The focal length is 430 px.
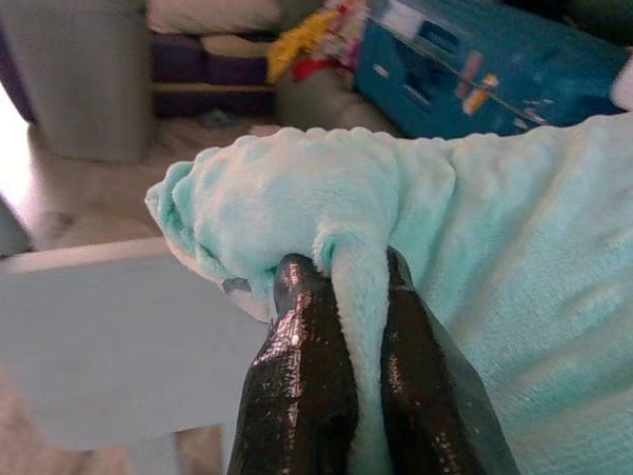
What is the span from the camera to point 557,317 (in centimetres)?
9.7

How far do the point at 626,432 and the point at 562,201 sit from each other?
0.070m

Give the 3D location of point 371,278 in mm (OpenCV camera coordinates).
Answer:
(9, 7, 70)

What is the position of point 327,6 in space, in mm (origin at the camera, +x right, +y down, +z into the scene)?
(33, -708, 1318)

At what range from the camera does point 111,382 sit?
0.349m

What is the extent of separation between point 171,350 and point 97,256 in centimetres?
10.0

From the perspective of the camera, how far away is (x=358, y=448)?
0.196ft

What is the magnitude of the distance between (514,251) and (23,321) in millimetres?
324

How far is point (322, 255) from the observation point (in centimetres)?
7.9

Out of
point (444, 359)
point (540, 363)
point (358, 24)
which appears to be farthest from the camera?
point (358, 24)

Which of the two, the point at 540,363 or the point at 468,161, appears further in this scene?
the point at 468,161

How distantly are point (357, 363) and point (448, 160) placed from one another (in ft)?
0.288

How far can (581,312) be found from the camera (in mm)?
97

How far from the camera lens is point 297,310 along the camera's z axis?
0.069m

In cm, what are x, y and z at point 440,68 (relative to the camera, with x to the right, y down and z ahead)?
(23.3, -31.5, 80.2)

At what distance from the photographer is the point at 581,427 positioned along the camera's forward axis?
0.245ft

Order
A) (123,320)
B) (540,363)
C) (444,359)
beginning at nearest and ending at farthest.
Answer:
(444,359)
(540,363)
(123,320)

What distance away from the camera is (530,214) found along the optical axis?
4.75 inches

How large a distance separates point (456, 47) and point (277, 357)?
82.5 centimetres

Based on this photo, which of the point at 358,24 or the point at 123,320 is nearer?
the point at 123,320

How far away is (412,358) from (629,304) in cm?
6.8

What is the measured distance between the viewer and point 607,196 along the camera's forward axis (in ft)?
0.413

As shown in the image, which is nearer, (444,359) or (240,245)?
(444,359)
